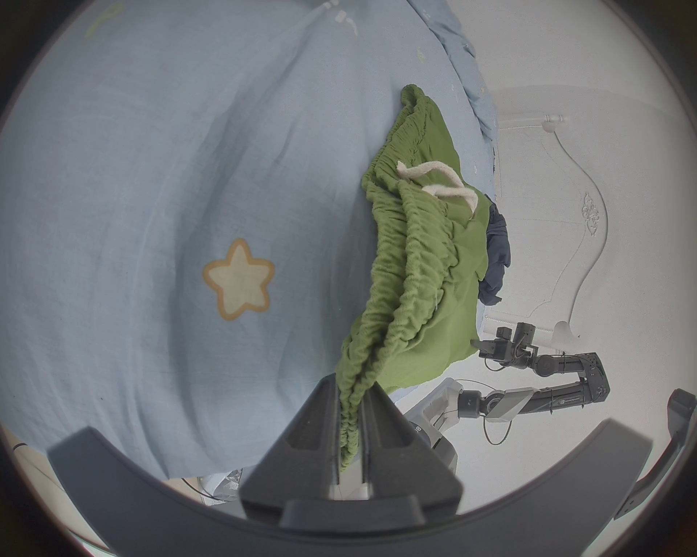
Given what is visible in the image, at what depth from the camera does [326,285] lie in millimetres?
120

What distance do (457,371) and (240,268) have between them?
105.8 centimetres

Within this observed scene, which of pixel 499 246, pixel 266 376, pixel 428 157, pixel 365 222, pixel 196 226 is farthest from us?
pixel 499 246

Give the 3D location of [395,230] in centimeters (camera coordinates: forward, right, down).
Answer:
(10.0, 2.6, -2.7)

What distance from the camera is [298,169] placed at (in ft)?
0.31

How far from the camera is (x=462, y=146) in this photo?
332mm

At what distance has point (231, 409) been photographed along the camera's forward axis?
8.0 centimetres

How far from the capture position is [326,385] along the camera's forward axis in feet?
0.25

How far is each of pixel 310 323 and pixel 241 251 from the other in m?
0.06

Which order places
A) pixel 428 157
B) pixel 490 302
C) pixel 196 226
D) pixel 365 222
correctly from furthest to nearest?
pixel 490 302, pixel 428 157, pixel 365 222, pixel 196 226

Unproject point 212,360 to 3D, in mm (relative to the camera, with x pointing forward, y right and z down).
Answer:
(74, -65, 39)

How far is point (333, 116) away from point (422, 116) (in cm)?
12.9

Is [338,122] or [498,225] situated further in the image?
[498,225]

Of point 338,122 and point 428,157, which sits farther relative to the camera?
point 428,157

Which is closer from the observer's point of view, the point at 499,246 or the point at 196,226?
the point at 196,226

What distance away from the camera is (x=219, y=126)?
6.1 cm

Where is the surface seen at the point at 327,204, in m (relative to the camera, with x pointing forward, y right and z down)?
(0.112, -0.013, -0.046)

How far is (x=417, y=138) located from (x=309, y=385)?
0.24 meters

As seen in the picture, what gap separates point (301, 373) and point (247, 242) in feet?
0.28

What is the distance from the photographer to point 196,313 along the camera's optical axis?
0.07m

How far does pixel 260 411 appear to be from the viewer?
3.65 inches

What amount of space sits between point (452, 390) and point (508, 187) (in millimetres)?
1094

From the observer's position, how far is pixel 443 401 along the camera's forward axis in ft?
1.34
